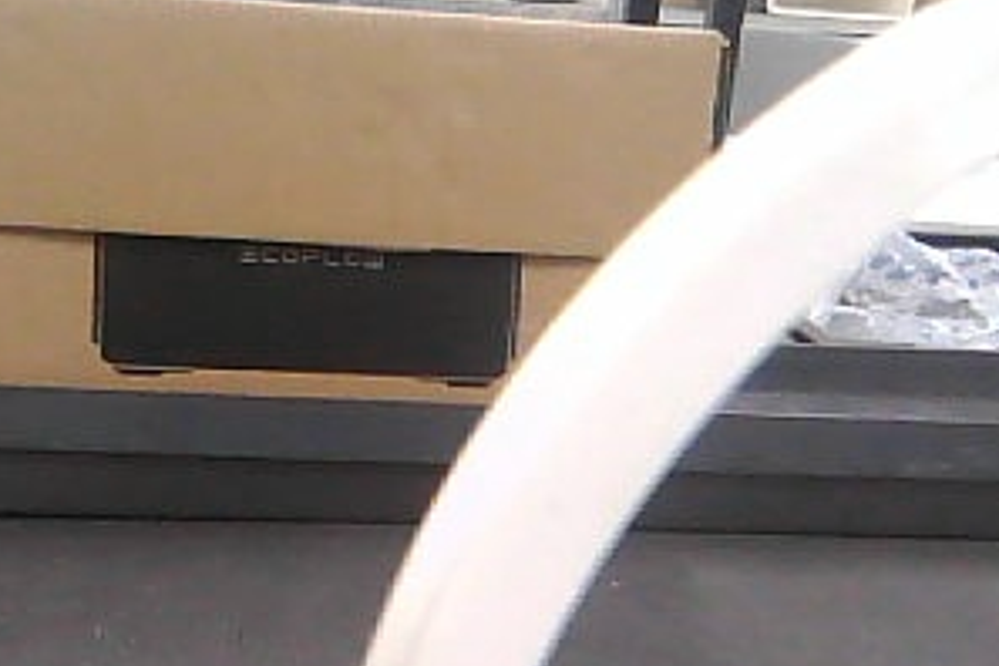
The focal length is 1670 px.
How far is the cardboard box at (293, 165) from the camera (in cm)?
89.3
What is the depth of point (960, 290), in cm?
150.8
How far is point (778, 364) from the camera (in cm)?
115.4
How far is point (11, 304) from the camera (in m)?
0.900
